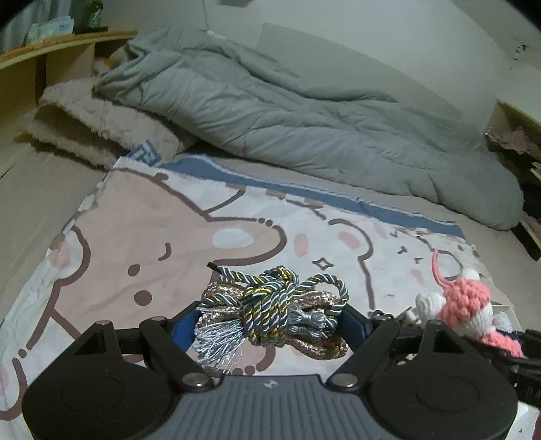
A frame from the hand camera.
So how far away from us is pixel column 144, row 284 in this picture?
(a) 67cm
(b) 14cm
(c) 31cm
(c) 31cm
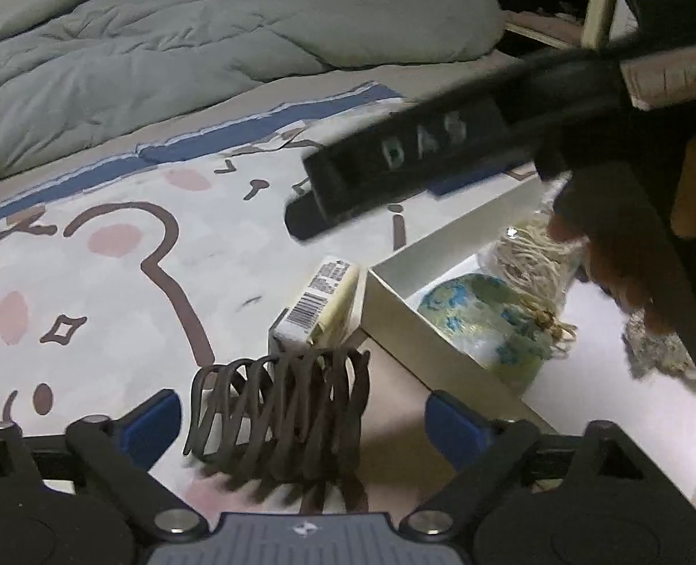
So how far away from us is pixel column 19, row 264 in this picture?
(a) 119cm
(b) 57cm
(c) 27cm
(d) 13cm
(c) 27cm
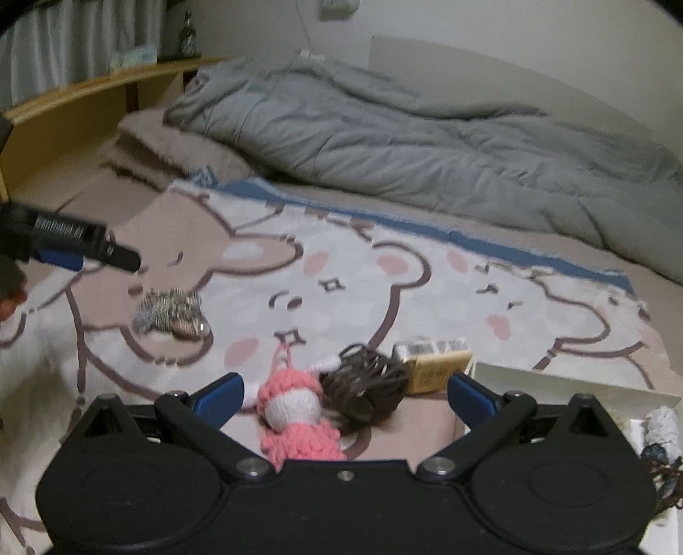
So how far away from us is pixel column 597, row 131 in this picture?
(a) 234cm
(b) 36cm
(c) 67cm
(d) 126cm
(c) 67cm
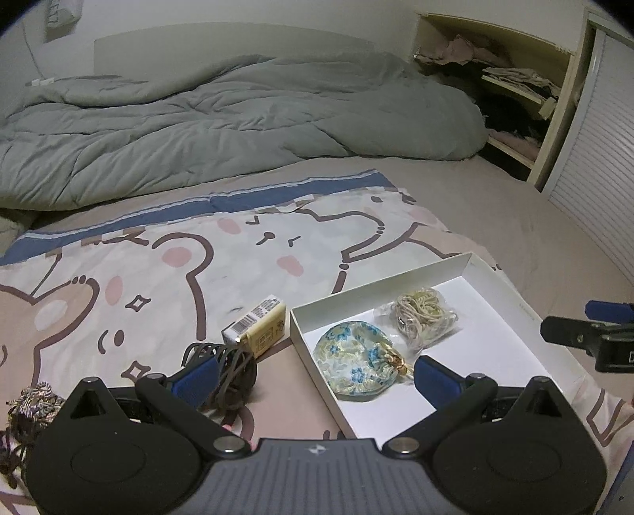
So how far away from us is pixel column 451, row 58 in this picture?
(a) 91cm
(b) 42cm
(a) 91cm
